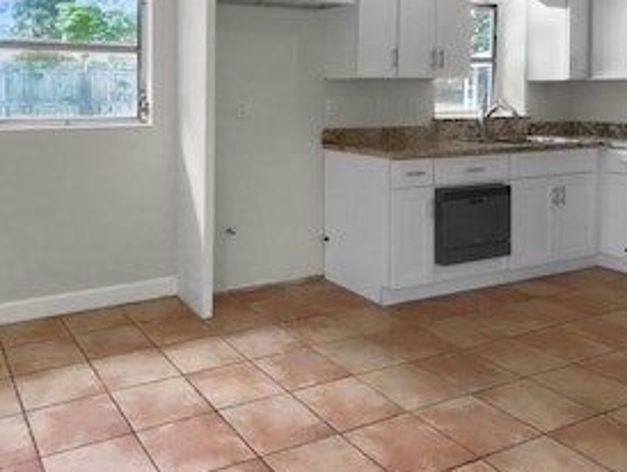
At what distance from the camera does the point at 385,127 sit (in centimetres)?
448

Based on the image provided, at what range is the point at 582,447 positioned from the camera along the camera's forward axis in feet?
8.30

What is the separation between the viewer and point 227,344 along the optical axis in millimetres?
3247

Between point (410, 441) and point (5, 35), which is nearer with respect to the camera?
point (410, 441)

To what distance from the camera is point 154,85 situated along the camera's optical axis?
3539mm

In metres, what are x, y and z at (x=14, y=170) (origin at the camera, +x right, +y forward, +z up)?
(-1.65, 3.22, 0.36)

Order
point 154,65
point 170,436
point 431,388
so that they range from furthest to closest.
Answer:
point 154,65
point 431,388
point 170,436

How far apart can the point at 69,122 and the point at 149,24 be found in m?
0.75

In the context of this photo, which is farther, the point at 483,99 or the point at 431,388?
the point at 483,99

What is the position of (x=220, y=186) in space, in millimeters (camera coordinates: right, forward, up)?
(-602, 3874, 328)

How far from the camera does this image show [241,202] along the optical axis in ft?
13.0

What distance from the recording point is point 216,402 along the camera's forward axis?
2677 mm

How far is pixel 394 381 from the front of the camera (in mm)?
2954

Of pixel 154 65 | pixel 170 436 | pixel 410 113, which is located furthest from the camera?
pixel 410 113

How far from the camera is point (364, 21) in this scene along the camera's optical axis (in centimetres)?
383

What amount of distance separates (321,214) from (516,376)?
1.70 meters

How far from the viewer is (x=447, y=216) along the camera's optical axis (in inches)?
155

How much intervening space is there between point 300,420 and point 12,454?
1.07m

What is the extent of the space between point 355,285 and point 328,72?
55.3 inches

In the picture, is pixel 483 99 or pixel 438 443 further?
pixel 483 99

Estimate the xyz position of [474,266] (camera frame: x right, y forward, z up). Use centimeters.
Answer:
(99, 419, -15)

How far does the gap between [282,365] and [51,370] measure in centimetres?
107

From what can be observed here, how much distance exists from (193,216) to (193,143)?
43 centimetres
